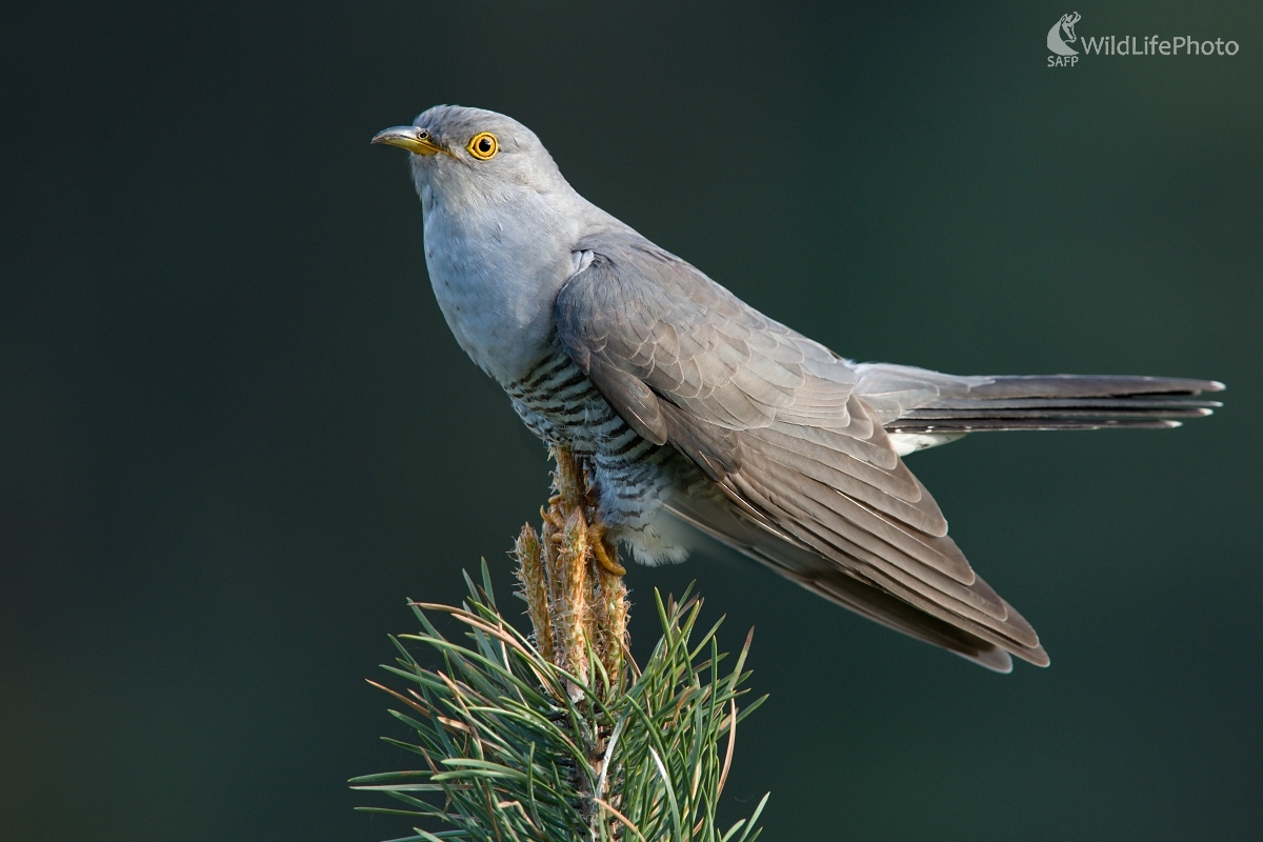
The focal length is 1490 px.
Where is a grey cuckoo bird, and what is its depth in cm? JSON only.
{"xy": [727, 397], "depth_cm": 53.3}
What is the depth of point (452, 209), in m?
0.55
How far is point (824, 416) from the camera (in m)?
0.55
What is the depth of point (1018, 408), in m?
0.58
